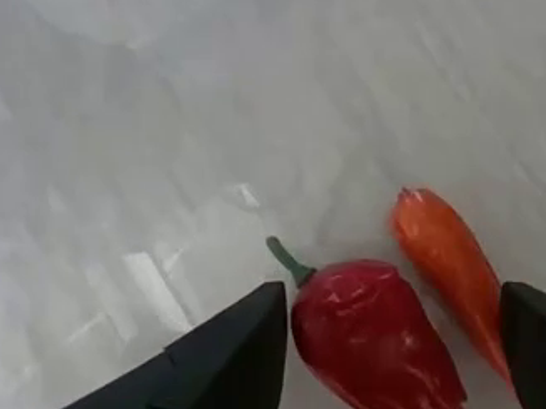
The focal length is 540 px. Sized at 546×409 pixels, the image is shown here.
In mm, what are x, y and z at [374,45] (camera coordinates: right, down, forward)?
(25, -38, 128)

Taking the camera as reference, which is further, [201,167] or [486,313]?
[201,167]

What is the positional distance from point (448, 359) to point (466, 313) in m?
0.010

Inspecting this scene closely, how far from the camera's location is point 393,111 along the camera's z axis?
12.5 cm

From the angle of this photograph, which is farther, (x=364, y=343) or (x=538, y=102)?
(x=538, y=102)

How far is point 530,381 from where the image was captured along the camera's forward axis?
0.298 ft

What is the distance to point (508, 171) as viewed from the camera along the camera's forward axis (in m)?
0.119

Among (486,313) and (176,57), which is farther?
(176,57)

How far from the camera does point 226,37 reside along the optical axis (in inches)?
5.22

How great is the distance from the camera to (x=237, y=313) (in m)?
0.090

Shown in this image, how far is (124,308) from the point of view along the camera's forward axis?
0.124 metres

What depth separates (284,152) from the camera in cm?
12.6

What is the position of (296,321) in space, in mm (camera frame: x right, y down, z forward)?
(5, 23, 105)

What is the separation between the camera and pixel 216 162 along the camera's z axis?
12.7 centimetres

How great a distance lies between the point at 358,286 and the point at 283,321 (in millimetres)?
16

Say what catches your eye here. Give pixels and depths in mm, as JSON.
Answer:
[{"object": "red pepper", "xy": [376, 343], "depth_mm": 99}, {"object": "orange pepper", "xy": [455, 269], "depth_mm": 105}]

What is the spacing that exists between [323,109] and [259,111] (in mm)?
15

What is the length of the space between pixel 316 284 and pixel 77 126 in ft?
0.225
